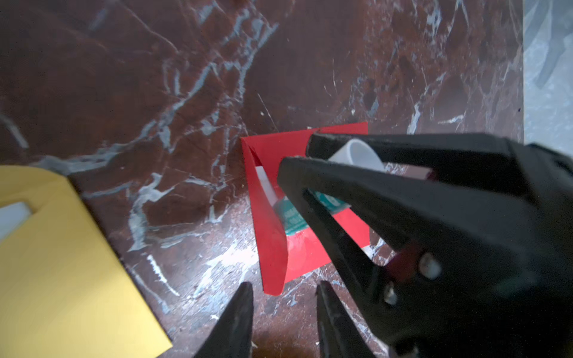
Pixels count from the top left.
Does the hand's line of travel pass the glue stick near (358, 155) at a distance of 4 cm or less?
no
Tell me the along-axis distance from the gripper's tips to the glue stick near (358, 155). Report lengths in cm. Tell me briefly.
About 1.8 cm along the axis.
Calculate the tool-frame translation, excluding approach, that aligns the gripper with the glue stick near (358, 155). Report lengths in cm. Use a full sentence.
Move the gripper 3.1 cm to the right and 5.7 cm up.
